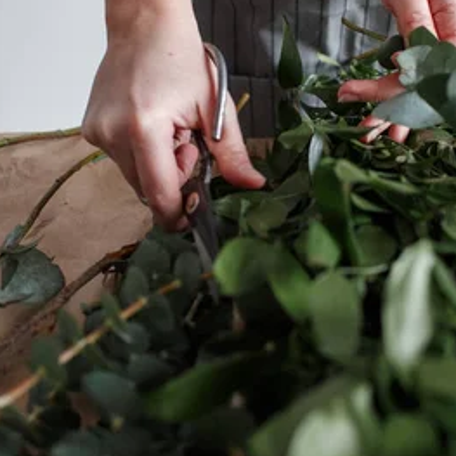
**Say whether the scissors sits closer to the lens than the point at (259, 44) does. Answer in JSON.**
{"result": true}

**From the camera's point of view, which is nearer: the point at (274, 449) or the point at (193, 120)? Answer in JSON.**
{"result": "point at (274, 449)"}

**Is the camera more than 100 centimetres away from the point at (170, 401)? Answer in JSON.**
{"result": false}

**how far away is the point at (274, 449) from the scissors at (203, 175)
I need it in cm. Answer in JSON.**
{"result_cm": 30.6}

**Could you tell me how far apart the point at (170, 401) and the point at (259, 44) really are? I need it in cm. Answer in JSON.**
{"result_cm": 71.8}

